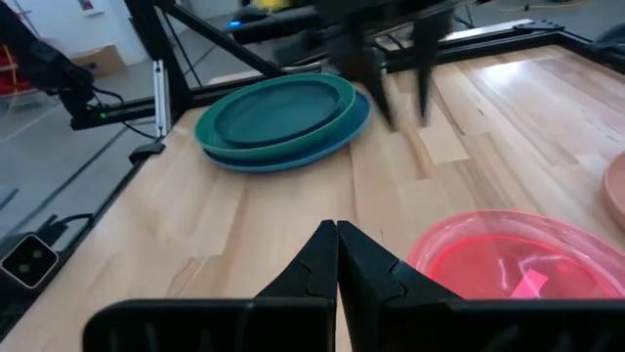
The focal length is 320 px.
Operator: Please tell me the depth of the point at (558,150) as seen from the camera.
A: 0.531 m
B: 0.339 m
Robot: B: 0.339 m
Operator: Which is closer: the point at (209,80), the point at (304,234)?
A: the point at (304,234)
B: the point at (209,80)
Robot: A: the point at (304,234)
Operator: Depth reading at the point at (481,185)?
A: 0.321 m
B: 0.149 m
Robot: A: 0.321 m
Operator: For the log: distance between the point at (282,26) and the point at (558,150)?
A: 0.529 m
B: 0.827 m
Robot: B: 0.827 m
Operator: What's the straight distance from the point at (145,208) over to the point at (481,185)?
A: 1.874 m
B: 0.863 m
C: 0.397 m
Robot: C: 0.397 m
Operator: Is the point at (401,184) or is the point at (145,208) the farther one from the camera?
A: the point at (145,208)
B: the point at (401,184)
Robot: A: the point at (145,208)
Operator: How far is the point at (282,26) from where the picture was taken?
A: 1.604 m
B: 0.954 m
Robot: B: 0.954 m
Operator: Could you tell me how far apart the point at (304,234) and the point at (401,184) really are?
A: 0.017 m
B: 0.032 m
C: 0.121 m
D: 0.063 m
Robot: C: 0.121 m
